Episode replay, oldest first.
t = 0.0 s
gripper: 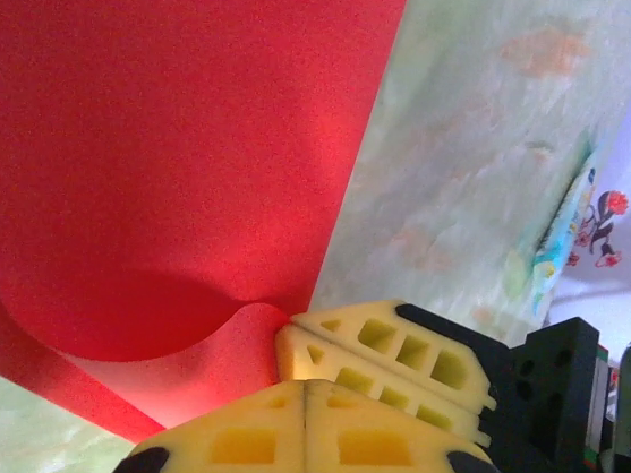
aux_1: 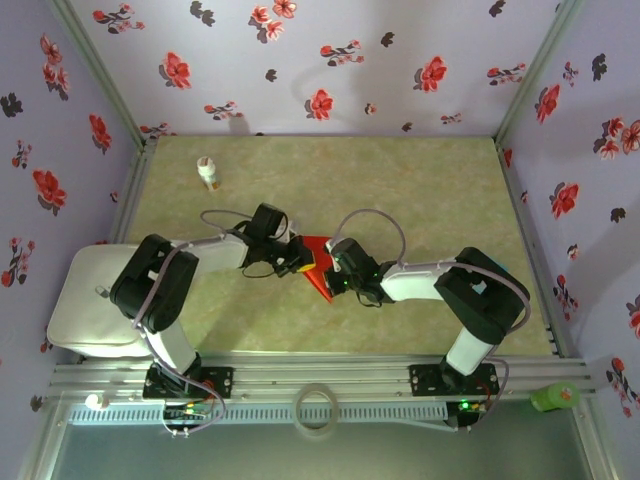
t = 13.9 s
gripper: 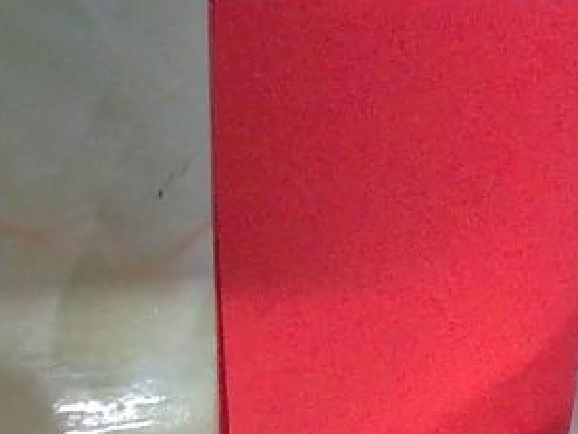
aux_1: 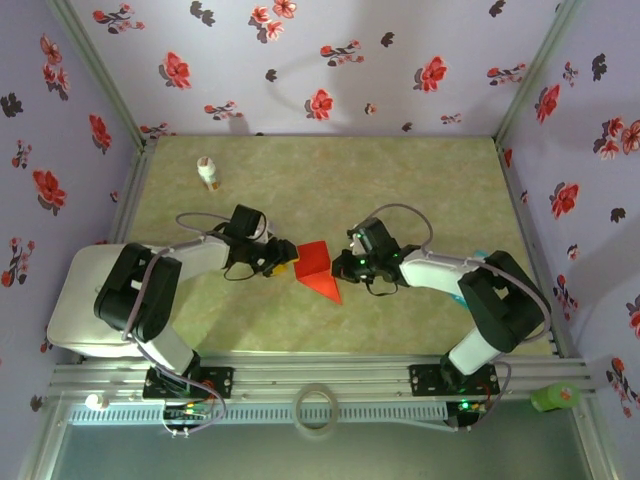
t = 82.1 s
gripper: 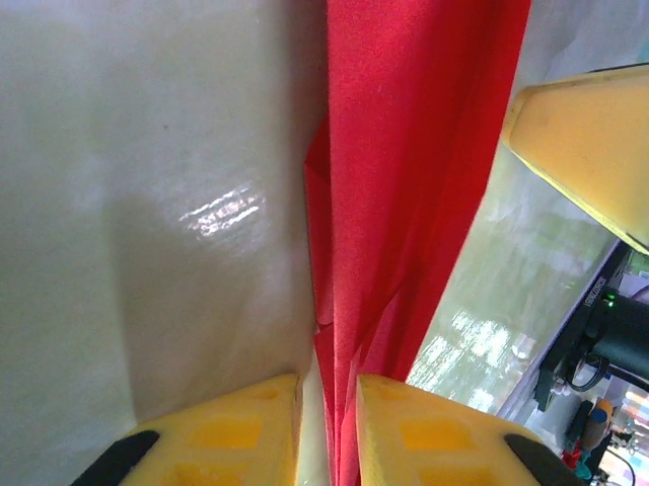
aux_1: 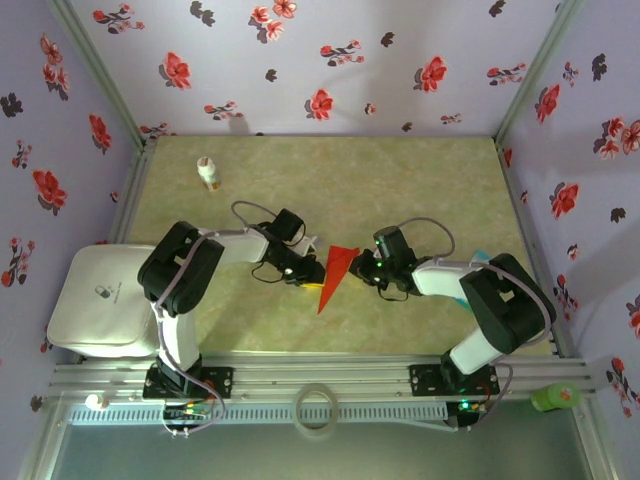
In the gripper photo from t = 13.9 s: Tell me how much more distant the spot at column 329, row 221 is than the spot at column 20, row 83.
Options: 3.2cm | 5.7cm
3.2cm
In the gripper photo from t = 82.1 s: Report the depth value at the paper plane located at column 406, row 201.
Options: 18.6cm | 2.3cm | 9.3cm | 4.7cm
9.3cm
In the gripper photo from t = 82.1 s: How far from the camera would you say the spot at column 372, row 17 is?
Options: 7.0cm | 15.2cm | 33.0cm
7.0cm
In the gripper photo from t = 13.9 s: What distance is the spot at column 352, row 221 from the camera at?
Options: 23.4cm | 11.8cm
11.8cm
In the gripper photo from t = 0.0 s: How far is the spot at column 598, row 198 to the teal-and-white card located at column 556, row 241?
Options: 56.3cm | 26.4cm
26.4cm
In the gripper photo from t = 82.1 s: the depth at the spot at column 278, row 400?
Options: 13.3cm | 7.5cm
7.5cm
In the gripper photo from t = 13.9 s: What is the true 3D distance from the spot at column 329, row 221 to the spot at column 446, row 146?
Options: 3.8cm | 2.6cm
2.6cm
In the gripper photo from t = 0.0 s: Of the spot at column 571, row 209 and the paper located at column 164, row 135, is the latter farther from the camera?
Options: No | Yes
No
